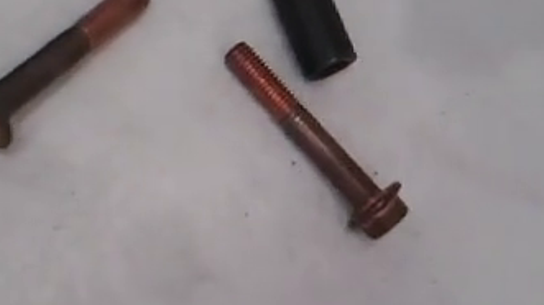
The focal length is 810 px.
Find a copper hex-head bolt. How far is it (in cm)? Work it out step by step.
Location: (377, 207)
Endpoints: (231, 72), (396, 224)
Size in the image = sqrt((396 - 231)**2 + (224 - 72)**2) = 224 px
Actual size ~ 6.8 cm
Depth = focal length * actual size / size in the image = 810 * 6.8 / 224 = 24.6 cm
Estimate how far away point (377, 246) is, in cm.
25.2
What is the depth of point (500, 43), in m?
0.288
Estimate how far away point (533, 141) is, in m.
0.281
